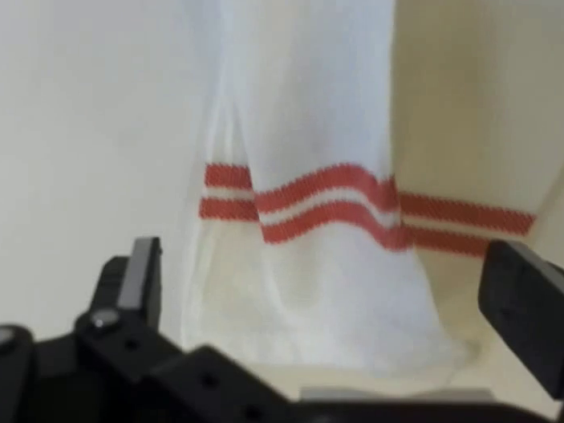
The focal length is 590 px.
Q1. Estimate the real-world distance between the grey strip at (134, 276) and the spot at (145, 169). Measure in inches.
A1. 4.5

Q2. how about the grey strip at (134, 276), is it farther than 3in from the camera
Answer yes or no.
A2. yes

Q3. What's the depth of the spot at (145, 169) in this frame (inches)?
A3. 9.4

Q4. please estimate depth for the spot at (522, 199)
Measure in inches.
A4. 10.5

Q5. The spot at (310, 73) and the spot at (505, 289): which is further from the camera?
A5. spot at (310, 73)

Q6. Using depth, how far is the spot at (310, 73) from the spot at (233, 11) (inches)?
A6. 1.4

